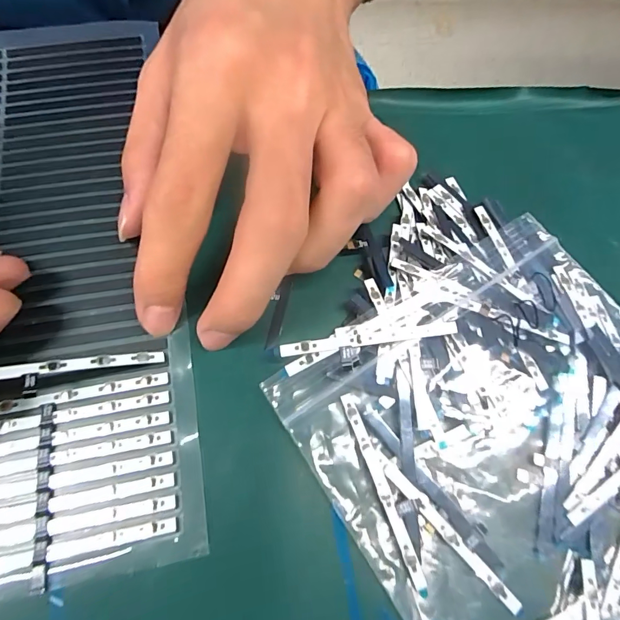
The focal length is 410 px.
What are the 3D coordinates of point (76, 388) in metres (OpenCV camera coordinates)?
(-0.079, 0.027, 0.138)

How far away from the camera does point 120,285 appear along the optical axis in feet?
0.509

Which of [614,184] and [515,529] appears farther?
[614,184]

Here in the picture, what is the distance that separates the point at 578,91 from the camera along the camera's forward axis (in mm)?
196

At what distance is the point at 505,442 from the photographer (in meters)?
0.133

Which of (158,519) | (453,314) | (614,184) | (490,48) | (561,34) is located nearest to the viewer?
(158,519)

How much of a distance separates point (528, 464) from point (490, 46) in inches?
69.11

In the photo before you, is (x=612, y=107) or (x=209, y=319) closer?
(x=209, y=319)

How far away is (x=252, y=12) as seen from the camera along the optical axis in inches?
5.02

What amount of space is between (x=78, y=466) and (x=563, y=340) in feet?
0.559

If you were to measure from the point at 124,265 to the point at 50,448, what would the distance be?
6.8 cm

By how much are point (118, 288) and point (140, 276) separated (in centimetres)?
2.8

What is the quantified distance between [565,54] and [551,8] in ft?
0.532

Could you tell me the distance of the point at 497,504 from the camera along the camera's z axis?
13.1 centimetres

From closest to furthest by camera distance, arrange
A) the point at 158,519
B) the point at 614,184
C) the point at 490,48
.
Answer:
the point at 158,519 → the point at 614,184 → the point at 490,48

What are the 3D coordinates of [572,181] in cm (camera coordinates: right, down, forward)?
(12.3, -6.0, 19.1)

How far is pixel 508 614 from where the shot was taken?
0.394 ft

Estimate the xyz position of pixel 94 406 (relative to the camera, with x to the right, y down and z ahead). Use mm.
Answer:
(-72, 32, 136)

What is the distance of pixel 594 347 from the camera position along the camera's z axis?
0.146 m

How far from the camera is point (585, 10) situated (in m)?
1.286

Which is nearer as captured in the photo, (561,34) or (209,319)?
(209,319)

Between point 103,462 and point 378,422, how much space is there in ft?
0.295

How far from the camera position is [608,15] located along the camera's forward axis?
1.259 m
